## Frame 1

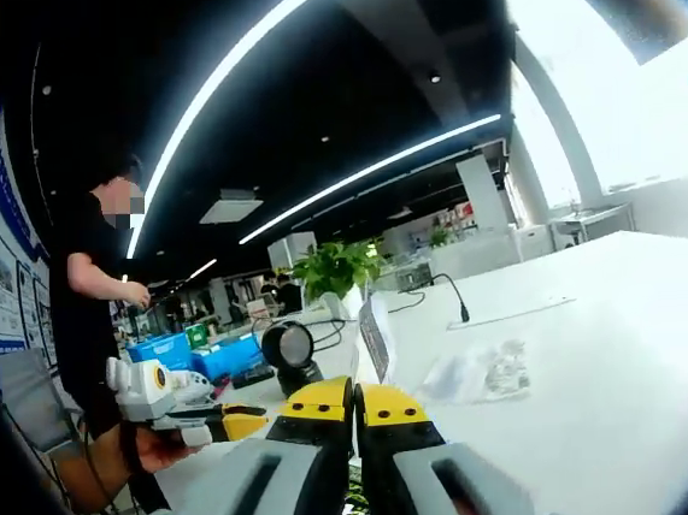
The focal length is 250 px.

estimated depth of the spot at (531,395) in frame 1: 19 centimeters
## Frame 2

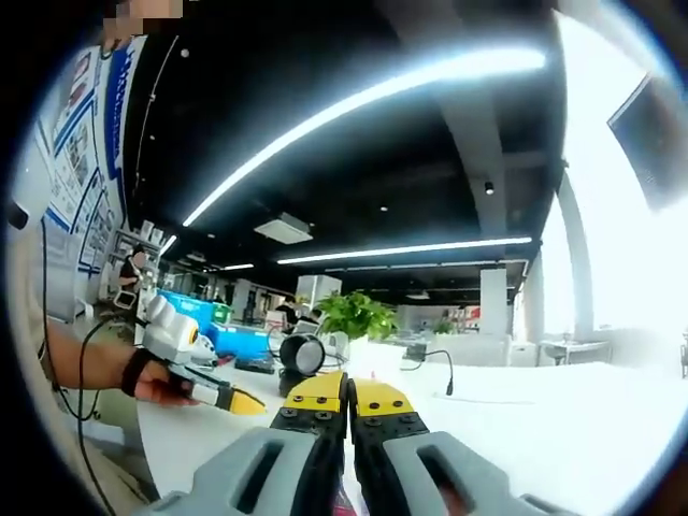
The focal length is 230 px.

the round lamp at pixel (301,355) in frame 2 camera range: 41 centimeters
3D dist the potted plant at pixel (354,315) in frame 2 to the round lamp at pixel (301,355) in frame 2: 55 centimeters
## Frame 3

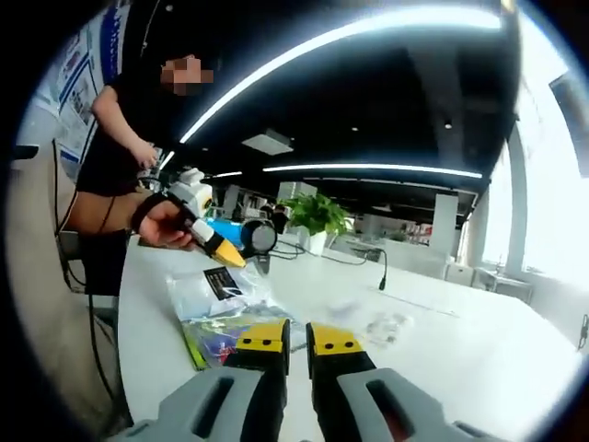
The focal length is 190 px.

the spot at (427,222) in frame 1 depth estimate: 522 centimeters
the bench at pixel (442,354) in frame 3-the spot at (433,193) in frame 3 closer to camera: the bench at pixel (442,354) in frame 3
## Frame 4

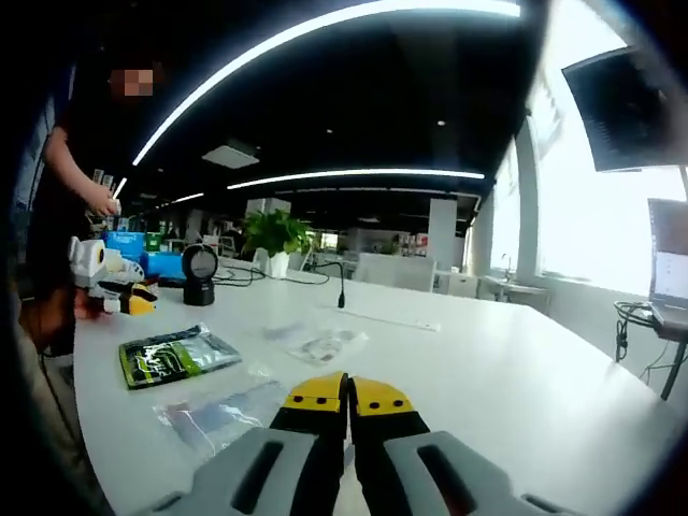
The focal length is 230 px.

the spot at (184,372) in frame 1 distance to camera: 51 centimeters
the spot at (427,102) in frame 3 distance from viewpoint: 180 centimeters
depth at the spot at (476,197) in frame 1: 457 centimeters
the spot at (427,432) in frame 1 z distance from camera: 6 centimeters
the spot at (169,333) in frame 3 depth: 16 centimeters
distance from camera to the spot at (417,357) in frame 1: 43 centimeters
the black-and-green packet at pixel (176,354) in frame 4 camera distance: 19 centimeters
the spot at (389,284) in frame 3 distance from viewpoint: 60 centimeters
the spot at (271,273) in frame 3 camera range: 49 centimeters
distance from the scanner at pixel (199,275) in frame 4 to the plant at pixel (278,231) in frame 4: 55 centimeters
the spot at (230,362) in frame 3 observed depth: 6 centimeters
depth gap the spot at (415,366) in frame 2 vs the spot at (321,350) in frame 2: 44 centimeters
